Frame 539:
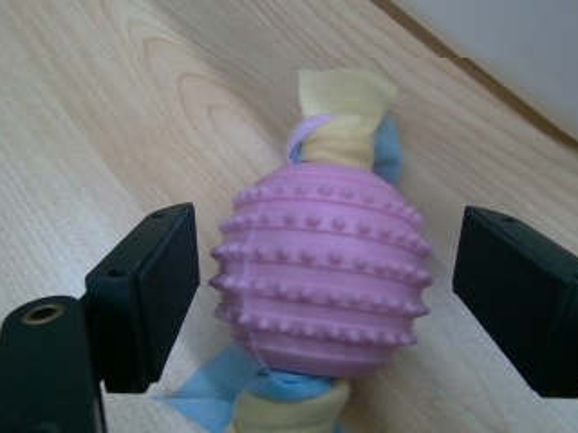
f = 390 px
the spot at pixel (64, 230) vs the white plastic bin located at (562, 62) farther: The spot at pixel (64, 230).
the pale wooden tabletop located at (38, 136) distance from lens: 0.160 m.
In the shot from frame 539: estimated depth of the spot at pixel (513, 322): 0.077 m.
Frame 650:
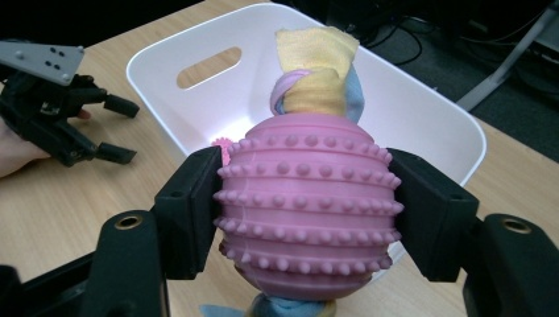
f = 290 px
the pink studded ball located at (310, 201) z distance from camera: 0.067 m.
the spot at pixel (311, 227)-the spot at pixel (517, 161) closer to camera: The spot at pixel (311, 227).
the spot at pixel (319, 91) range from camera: 0.086 m.
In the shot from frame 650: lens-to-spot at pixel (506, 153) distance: 0.381 m.
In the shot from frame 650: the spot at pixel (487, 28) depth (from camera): 1.615 m.
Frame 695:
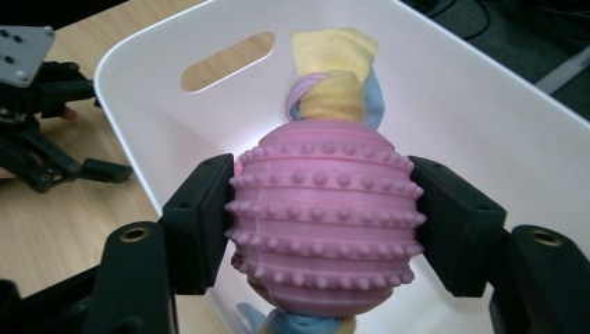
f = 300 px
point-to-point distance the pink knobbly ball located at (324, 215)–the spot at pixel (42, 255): 0.306 m.
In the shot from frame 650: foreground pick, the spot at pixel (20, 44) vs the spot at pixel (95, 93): The spot at pixel (20, 44).
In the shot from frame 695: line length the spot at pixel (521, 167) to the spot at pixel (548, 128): 0.030 m.
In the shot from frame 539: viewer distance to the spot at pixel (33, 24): 0.182 m.
